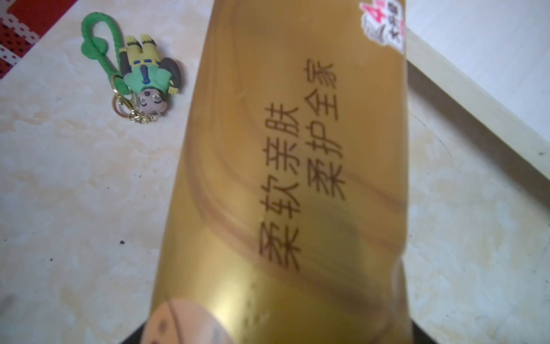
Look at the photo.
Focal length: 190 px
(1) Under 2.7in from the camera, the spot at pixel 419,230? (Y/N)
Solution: N.
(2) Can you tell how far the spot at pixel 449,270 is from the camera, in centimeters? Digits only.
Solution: 15.7
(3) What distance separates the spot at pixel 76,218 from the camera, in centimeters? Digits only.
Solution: 15.4
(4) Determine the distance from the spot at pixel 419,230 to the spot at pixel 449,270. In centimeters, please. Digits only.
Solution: 3.5
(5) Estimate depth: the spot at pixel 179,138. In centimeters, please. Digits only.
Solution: 17.3
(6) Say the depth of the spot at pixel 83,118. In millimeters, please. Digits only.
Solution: 173
